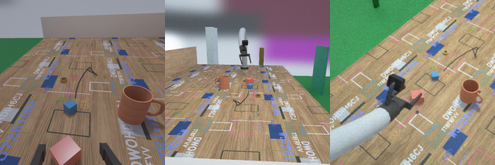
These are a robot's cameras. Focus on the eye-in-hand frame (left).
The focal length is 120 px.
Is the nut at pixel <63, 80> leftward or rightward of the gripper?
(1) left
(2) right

1

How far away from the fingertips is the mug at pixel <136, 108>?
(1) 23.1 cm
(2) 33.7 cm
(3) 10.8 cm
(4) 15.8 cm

1

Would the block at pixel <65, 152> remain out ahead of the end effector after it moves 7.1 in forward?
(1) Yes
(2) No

2

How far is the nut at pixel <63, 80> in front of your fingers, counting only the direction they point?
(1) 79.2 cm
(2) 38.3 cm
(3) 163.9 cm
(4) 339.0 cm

2

